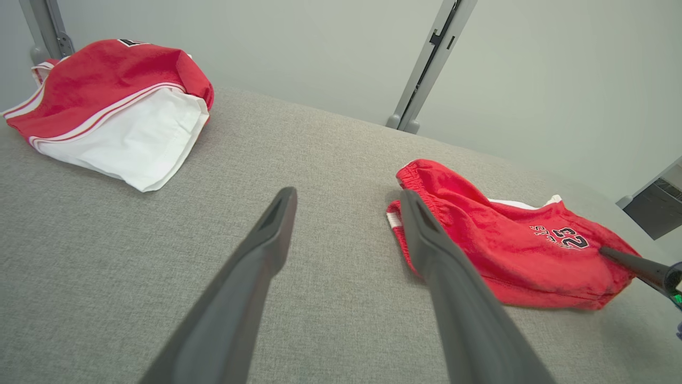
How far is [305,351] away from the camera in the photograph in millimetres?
187

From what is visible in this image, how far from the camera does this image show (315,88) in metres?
0.789

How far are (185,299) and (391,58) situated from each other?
74.2 centimetres

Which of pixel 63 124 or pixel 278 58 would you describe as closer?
pixel 63 124

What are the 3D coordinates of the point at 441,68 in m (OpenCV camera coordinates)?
(0.292, -0.332, 0.748)

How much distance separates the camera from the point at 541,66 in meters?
0.733

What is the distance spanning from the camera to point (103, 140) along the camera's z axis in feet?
0.824

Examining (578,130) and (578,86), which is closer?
(578,86)

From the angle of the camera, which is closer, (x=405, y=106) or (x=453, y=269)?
(x=453, y=269)

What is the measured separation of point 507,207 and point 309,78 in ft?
2.084

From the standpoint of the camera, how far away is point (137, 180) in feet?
0.745

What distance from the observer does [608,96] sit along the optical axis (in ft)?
2.536

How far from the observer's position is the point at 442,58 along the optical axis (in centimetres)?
73.1

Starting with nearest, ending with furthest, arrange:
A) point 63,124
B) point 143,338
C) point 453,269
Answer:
point 453,269
point 143,338
point 63,124

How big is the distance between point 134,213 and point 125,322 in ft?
0.303

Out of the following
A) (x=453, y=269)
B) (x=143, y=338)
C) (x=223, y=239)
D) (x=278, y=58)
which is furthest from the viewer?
(x=278, y=58)

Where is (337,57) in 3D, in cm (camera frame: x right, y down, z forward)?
(-1.1, -35.4, 72.8)

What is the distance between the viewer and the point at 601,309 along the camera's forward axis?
290 mm

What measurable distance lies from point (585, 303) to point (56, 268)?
1.611 ft

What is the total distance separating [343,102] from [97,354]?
30.50 inches

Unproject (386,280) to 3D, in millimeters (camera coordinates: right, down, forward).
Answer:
(42, 91, 240)

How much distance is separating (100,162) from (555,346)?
1.521 feet

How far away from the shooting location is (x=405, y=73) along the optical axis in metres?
0.757
